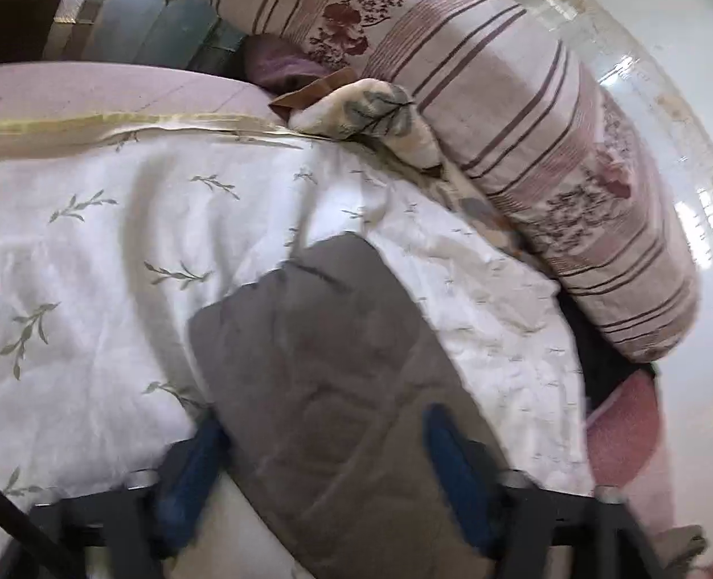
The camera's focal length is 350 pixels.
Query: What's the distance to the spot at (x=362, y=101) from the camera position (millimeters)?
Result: Roughly 240mm.
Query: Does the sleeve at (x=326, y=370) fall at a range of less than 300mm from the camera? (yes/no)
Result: Yes.
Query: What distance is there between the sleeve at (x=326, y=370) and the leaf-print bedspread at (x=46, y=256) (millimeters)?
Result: Roughly 111mm.
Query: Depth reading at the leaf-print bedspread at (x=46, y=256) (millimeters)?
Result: Roughly 83mm.
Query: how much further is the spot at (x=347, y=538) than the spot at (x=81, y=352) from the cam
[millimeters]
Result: Roughly 21mm.
